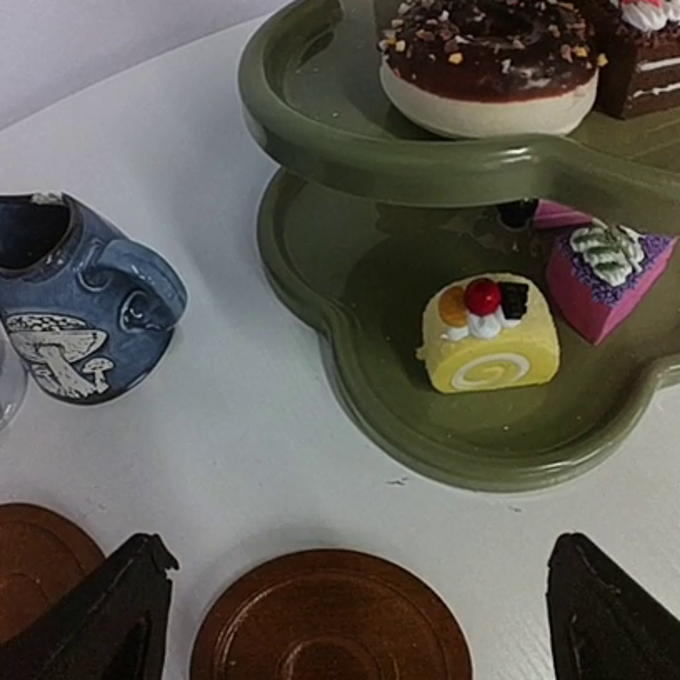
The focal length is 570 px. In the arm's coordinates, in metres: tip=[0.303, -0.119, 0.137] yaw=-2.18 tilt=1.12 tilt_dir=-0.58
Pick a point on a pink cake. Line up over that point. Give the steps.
Pink cake: at (605, 267)
Going straight down, the gripper lands at: (381, 618)
Offset right in the picture ~ 0.108 m
Offset up in the picture ~ 0.142 m
Picture right, in the arm's axes = (cos(yaw), sin(yaw)) = (cos(-2.18), sin(-2.18)) = (-0.572, -0.820)
Picture up, in the arm's axes = (-sin(yaw), cos(yaw)) = (0.820, -0.572)
Move = offset right * picture right + offset up * picture up = 0.108 * (-0.572, -0.820) + 0.142 * (0.820, -0.572) = (0.055, -0.170) m
Target = tip + move = (0.303, -0.119) + (0.055, -0.170) = (0.358, -0.289) m
Distance to move = sqrt(0.055**2 + (-0.170)**2) = 0.179 m
Lined up before moving (within 0.02 m)? 0.179 >= 0.02, so no
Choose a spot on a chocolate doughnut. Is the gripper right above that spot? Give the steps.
Chocolate doughnut: at (484, 59)
Going straight down, the gripper lands at: (381, 618)
Offset right in the picture ~ 0.035 m
Offset up in the picture ~ 0.118 m
Picture right, in the arm's axes = (cos(yaw), sin(yaw)) = (cos(-2.18), sin(-2.18)) = (-0.572, -0.820)
Picture up, in the arm's axes = (-sin(yaw), cos(yaw)) = (0.820, -0.572)
Move = offset right * picture right + offset up * picture up = 0.035 * (-0.572, -0.820) + 0.118 * (0.820, -0.572) = (0.077, -0.096) m
Target = tip + move = (0.303, -0.119) + (0.077, -0.096) = (0.380, -0.215) m
Distance to move = sqrt(0.077**2 + (-0.096)**2) = 0.123 m
Lined up (within 0.02 m)? 0.123 >= 0.02, so no
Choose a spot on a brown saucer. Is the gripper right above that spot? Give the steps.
Brown saucer: at (324, 617)
Going straight down, the gripper lands at: (381, 618)
Offset right in the picture ~ -0.023 m
Offset up in the picture ~ 0.001 m
Picture right, in the arm's axes = (cos(yaw), sin(yaw)) = (cos(-2.18), sin(-2.18)) = (-0.572, -0.820)
Picture up, in the arm's axes = (-sin(yaw), cos(yaw)) = (0.820, -0.572)
Move = offset right * picture right + offset up * picture up = -0.023 * (-0.572, -0.820) + 0.001 * (0.820, -0.572) = (0.014, 0.018) m
Target = tip + move = (0.303, -0.119) + (0.014, 0.018) = (0.317, -0.101) m
Distance to move = sqrt(0.014**2 + 0.018**2) = 0.023 m
Lined up (within 0.02 m)? 0.023 >= 0.02, so no
